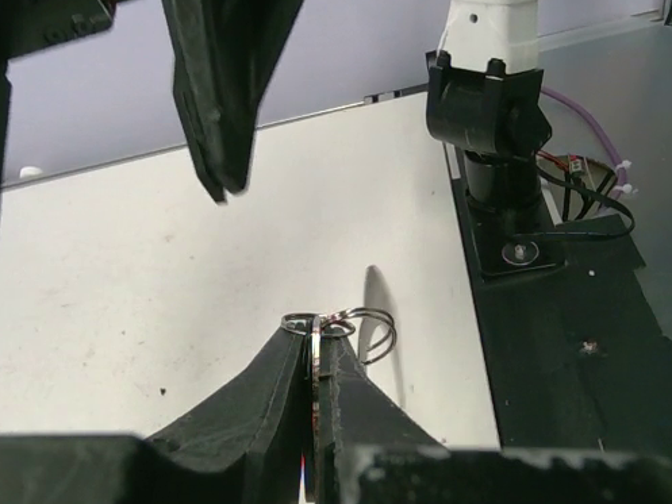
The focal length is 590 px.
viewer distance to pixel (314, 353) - 131 millimeters.
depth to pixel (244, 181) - 136 millimeters.
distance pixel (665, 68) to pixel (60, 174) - 793 millimeters.
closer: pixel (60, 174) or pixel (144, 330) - Pixel (144, 330).
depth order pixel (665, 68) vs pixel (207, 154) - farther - Pixel (665, 68).
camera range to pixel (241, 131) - 135 millimeters.
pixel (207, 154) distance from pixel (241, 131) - 10 millimeters.
